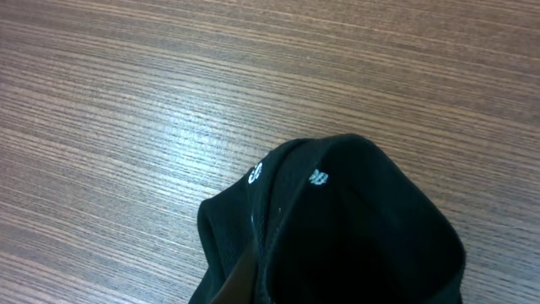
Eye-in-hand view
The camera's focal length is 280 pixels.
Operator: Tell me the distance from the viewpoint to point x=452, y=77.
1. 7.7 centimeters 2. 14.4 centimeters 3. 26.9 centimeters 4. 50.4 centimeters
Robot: 2
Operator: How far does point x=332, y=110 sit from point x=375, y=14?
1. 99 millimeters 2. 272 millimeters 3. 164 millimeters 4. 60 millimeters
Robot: 4
